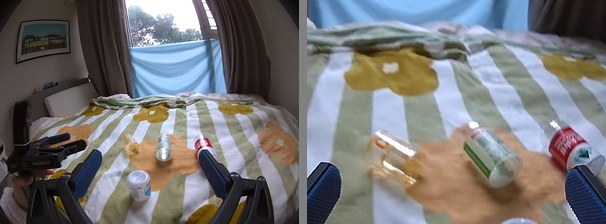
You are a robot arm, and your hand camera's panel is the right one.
Input: I need the length of the green label located at column 492, row 157. [cm]
Output: Probably 10.1 centimetres.
Input: width of the green label located at column 492, row 157 in cm?
Output: Maybe 5.8 centimetres.
Input: Tell me the distance between the camera and the green label located at column 492, row 157. [cm]
Output: Maybe 38.5 centimetres.
Input: From the camera, how far is the red-labelled cup located at column 575, row 151 in cm?
Output: Approximately 40.6 centimetres.
